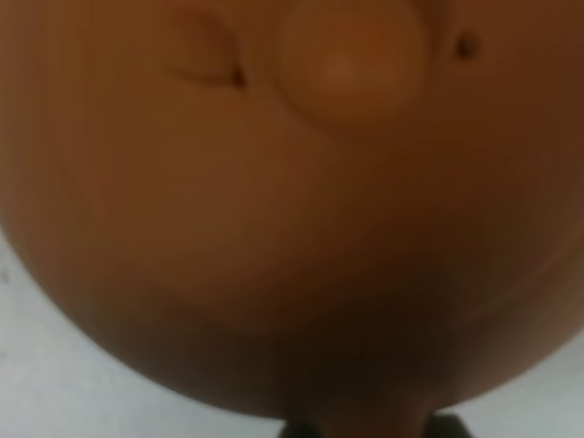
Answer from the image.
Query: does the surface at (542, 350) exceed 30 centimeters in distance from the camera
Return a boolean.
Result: False
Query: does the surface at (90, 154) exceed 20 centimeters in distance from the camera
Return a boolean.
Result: False
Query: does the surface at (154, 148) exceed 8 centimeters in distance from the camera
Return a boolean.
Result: True
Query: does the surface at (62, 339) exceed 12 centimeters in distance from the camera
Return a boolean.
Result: True
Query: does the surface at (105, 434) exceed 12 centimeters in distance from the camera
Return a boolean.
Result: True
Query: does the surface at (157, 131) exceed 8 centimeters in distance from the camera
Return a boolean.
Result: True
